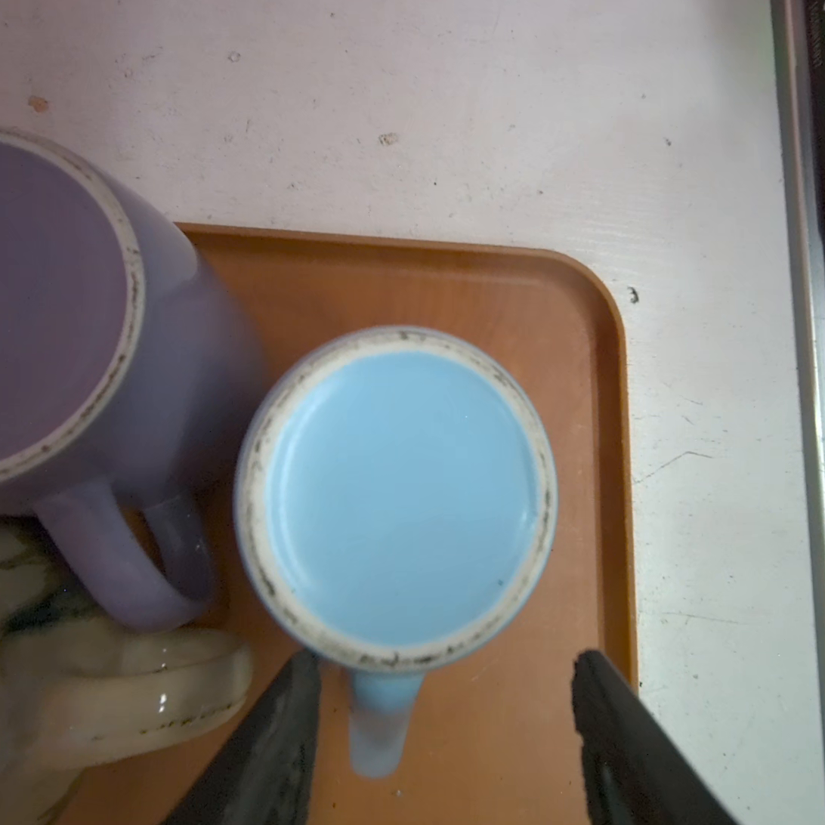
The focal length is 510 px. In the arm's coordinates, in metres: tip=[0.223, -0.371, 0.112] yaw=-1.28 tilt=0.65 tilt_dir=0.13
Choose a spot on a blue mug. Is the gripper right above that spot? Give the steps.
Blue mug: at (400, 492)
Going straight down, the gripper lands at: (416, 588)
Gap right in the picture ≈ -0.010 m
Gap up in the picture ≈ 0.033 m
Picture right, in the arm's axes = (cos(yaw), sin(yaw)) = (cos(-1.28), sin(-1.28)) = (0.287, -0.958)
Picture up, in the arm's axes = (-sin(yaw), cos(yaw)) = (0.958, 0.287)
Move = gap right * picture right + gap up * picture up = -0.010 * (0.287, -0.958) + 0.033 * (0.958, 0.287) = (0.029, 0.019) m
Goal = tip + move = (0.223, -0.371) + (0.029, 0.019) = (0.252, -0.352) m
Length of the move = sqrt(0.029^2 + 0.019^2) = 0.035 m
Lined up (within 0.02 m)? 0.035 >= 0.02, so no
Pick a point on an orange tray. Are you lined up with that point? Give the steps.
Orange tray: at (426, 281)
Going straight down, the gripper lands at: (416, 588)
Gap right in the picture ≈ 0.003 m
Gap up in the picture ≈ 0.111 m
Picture right, in the arm's axes = (cos(yaw), sin(yaw)) = (cos(-1.28), sin(-1.28)) = (0.287, -0.958)
Picture up, in the arm's axes = (-sin(yaw), cos(yaw)) = (0.958, 0.287)
Move = gap right * picture right + gap up * picture up = 0.003 * (0.287, -0.958) + 0.111 * (0.958, 0.287) = (0.107, 0.029) m
Goal = tip + move = (0.223, -0.371) + (0.107, 0.029) = (0.330, -0.342) m
Length of the move = sqrt(0.107^2 + 0.029^2) = 0.111 m
Lined up (within 0.02 m)? 0.111 >= 0.02, so no
